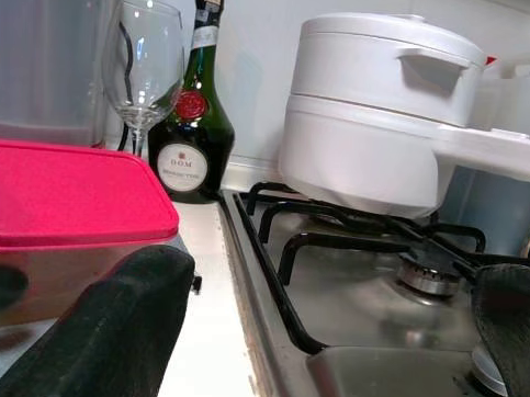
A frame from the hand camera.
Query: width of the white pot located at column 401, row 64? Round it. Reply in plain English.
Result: I'd put it at 8 cm.
